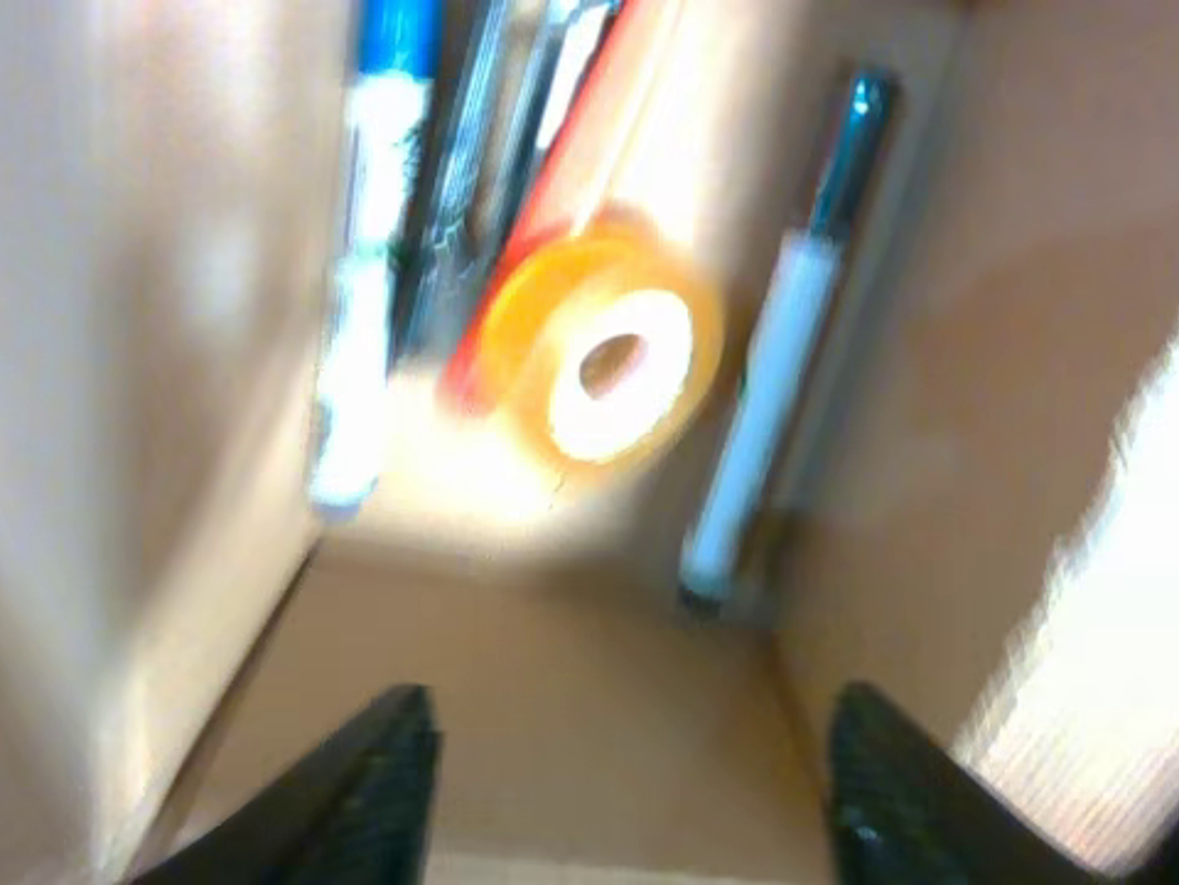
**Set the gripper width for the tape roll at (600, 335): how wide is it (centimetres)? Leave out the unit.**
5.8

